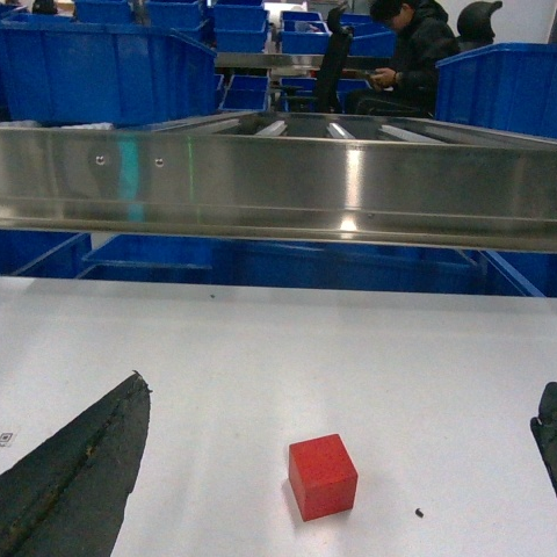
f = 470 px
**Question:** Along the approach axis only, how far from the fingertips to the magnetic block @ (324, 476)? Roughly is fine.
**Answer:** roughly 5 in

